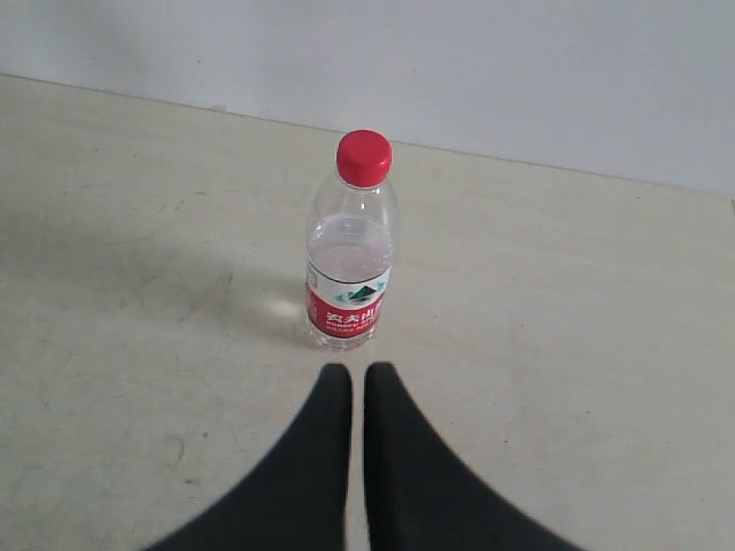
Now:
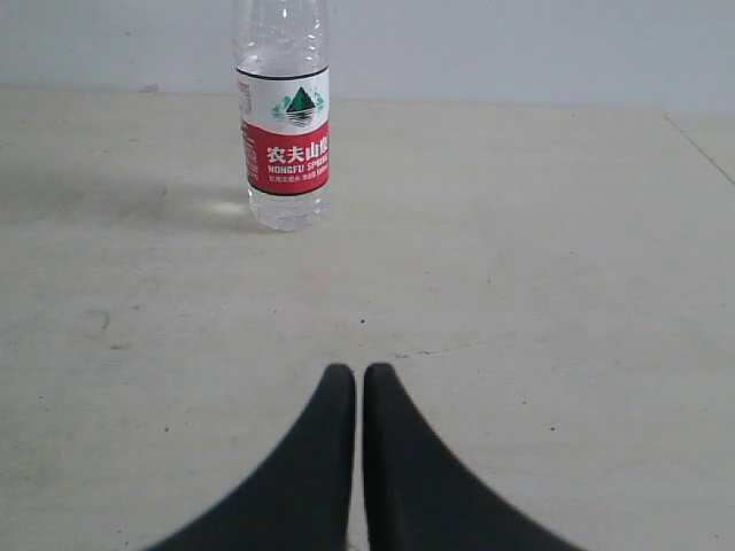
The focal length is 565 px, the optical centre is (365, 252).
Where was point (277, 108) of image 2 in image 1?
[341, 296]
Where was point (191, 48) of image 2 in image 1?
[262, 83]
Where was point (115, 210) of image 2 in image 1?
[186, 300]
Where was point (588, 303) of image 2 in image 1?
[587, 482]
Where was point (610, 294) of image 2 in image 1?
[609, 473]
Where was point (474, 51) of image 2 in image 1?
[552, 127]
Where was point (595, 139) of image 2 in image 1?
[652, 242]
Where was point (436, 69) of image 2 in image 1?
[509, 135]
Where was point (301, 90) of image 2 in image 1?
[365, 287]
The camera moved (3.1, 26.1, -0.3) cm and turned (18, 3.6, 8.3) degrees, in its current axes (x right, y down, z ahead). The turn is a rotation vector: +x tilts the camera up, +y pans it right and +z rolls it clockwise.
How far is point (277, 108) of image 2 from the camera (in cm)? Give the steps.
Match in image 1: (341, 296)
Lens distortion: small
With the camera's turn undone = (341, 296) rotated by (-18, -3.6, -8.3) degrees = (323, 492)
Disparity in y = 492 - 108 = 384 px
Pixels from centre = 492 - 252 = 240 px
Depth = (focal length * move down - pixels from centre * move ahead) / disparity = (565 * 26.1 - 240 * (-0.3)) / 384 = (14746.5 - (-72)) / 384 = 14818.5 / 384 = 38.6 cm
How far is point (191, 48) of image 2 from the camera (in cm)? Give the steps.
Match in image 1: (262, 83)
Lens distortion: small
With the camera's turn undone = (262, 83) rotated by (-18, -3.6, -8.3) degrees = (219, 282)
Disparity in y = 282 - 48 = 234 px
Pixels from centre = 282 - 252 = 30 px
Depth = (focal length * move down - pixels from centre * move ahead) / disparity = (565 * 26.1 - 30 * (-0.3)) / 234 = (14746.5 - (-9)) / 234 = 14755.5 / 234 = 63.1 cm
